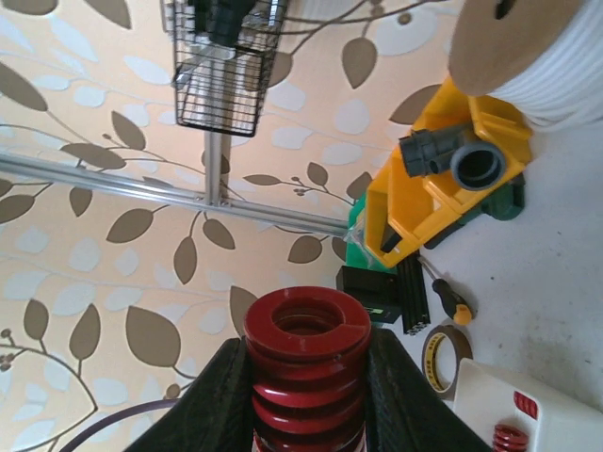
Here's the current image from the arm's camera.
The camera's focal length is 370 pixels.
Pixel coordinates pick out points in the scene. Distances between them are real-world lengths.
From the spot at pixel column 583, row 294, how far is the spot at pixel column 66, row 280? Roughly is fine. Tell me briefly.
Roughly 890 mm.
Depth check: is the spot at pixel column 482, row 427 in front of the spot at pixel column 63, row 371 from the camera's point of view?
Yes.
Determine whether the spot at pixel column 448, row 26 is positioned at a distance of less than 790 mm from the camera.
Yes.
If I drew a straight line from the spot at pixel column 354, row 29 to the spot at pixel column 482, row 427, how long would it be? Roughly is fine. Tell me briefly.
497 mm
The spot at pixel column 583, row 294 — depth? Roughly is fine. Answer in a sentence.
That's 343 mm.
